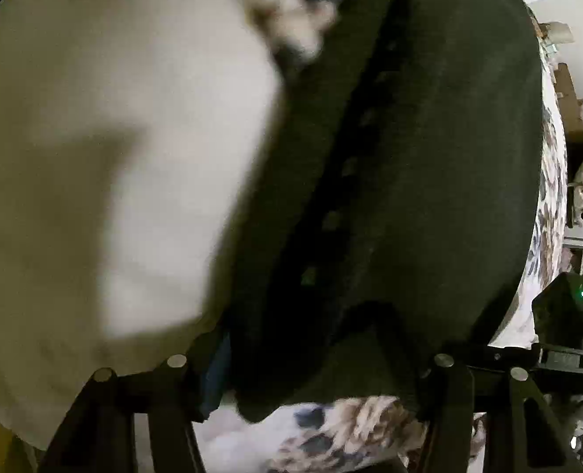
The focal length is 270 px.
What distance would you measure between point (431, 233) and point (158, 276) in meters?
0.118

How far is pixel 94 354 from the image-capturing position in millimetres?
71

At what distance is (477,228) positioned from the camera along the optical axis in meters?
0.134

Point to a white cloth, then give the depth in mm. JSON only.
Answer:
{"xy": [87, 158], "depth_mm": 60}

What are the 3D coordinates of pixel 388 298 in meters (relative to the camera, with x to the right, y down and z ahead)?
(0.043, 0.028, 0.115)

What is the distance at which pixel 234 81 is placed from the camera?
0.076 meters

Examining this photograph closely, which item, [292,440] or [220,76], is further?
[292,440]

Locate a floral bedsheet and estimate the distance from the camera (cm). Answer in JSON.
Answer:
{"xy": [352, 431], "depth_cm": 13.3}

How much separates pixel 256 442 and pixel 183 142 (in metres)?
0.133

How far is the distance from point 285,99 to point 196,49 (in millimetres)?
36

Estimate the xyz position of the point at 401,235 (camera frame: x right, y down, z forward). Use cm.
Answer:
(4.8, 0.0, 11.2)

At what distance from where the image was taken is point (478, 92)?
0.119 meters

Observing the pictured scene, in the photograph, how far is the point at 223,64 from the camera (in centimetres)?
7.3

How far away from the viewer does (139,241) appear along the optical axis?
7.2 cm

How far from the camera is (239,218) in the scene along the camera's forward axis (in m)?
0.085

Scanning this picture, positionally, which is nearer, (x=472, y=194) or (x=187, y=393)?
(x=187, y=393)

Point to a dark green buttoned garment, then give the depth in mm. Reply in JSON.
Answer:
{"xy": [418, 158], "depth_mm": 109}

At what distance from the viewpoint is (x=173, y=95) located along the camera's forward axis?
68mm

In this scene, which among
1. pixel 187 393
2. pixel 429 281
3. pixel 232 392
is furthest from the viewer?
pixel 429 281

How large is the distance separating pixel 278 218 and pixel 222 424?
9.2cm
